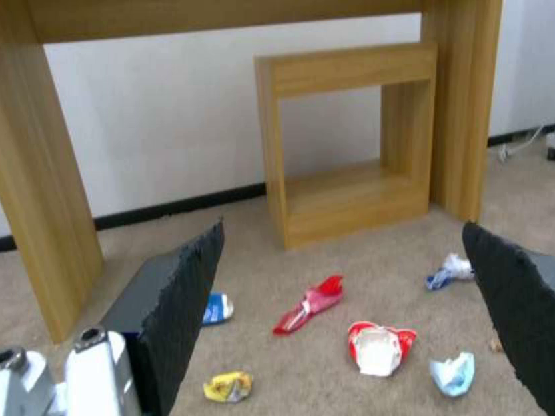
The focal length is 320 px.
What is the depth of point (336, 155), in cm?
160.3
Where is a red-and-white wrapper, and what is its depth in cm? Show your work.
Pixel: (379, 349)
Endpoints: (349, 345), (406, 355)
Span in pixels = sqrt((406 - 349)^2 + (355 - 345)^2) = 58 px
True span: about 12.7 cm
Distance from the camera = focal length * true span / span in pixels = 320 * 12.7 / 58 = 70.1 cm
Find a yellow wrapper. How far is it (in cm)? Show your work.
Pixel: (230, 387)
Endpoints: (203, 387), (251, 387)
Span in pixels = 251 - 203 = 48 px
True span: about 10.3 cm
Distance from the camera = focal length * true span / span in pixels = 320 * 10.3 / 48 = 68.7 cm
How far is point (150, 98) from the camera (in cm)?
131.3
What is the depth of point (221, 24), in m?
1.07
